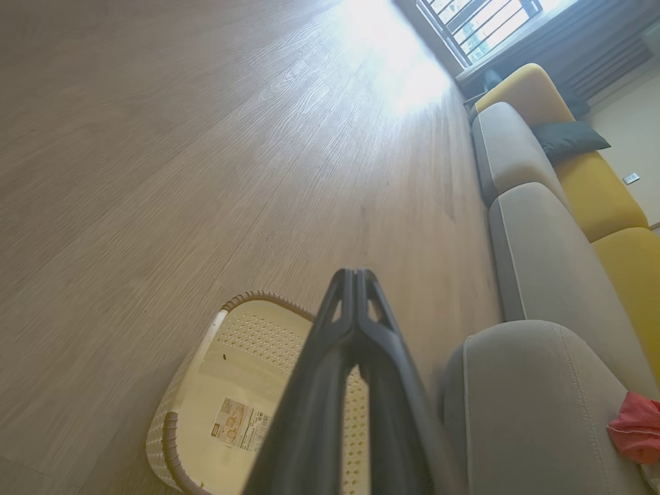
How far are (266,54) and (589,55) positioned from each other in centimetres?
328.3

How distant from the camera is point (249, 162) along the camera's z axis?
0.785 meters

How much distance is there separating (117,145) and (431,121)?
5.843 feet

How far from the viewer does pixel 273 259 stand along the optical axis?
69.9 centimetres

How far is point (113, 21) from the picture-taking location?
0.714 meters

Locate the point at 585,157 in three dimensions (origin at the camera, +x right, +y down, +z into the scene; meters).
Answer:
(1.791, -0.636, 2.156)

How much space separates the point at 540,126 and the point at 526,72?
434mm

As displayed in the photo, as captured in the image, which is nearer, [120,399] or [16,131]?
[120,399]

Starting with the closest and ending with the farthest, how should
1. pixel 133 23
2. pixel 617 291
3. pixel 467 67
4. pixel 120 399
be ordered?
pixel 120 399 → pixel 133 23 → pixel 617 291 → pixel 467 67

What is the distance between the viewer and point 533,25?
9.403 ft

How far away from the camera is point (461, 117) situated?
2618mm

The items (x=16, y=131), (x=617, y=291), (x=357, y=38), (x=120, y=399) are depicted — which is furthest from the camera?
(x=357, y=38)

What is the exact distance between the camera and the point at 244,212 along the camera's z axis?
706 mm

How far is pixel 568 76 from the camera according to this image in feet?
9.498

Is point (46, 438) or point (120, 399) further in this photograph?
point (120, 399)

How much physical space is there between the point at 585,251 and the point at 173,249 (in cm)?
159.6

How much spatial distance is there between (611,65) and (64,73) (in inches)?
154.70

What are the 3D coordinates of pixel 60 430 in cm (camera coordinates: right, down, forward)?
(-29.6, 20.2, 39.3)

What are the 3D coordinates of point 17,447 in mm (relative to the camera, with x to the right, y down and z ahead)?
(-320, 205, 363)

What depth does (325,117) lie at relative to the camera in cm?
111.6

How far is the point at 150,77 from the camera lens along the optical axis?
711 millimetres

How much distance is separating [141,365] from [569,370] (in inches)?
28.12

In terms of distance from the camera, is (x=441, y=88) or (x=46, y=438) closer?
(x=46, y=438)
